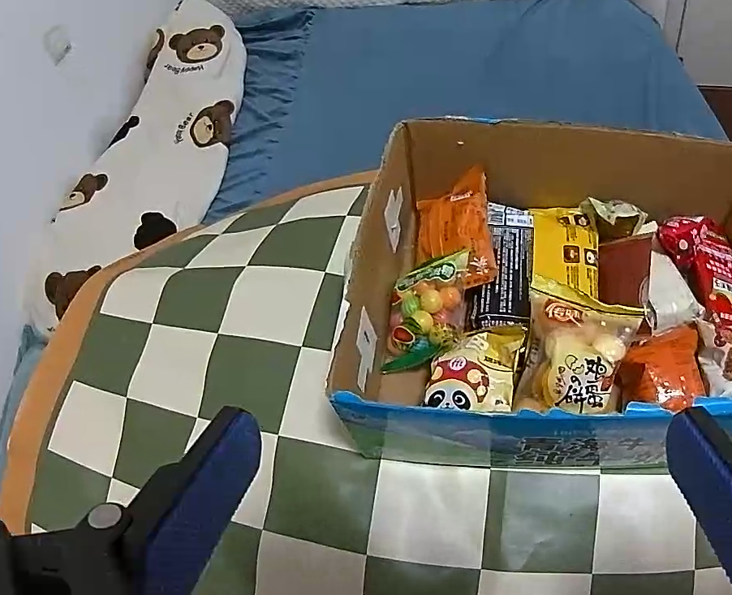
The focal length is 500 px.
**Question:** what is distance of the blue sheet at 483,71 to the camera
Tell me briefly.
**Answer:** About 113.5 centimetres from the camera.

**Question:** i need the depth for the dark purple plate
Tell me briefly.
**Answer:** I can't find the dark purple plate in this picture.

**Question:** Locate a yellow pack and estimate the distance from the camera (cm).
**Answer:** 564,242, 38.4 centimetres

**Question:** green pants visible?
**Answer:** no

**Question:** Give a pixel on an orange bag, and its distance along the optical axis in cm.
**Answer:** 454,226, 39.6 centimetres

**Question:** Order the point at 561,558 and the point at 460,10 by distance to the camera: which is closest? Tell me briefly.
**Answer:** It looks like the point at 561,558 is nearer.

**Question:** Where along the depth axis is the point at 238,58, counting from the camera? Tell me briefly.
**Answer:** Close to 130.5 centimetres.

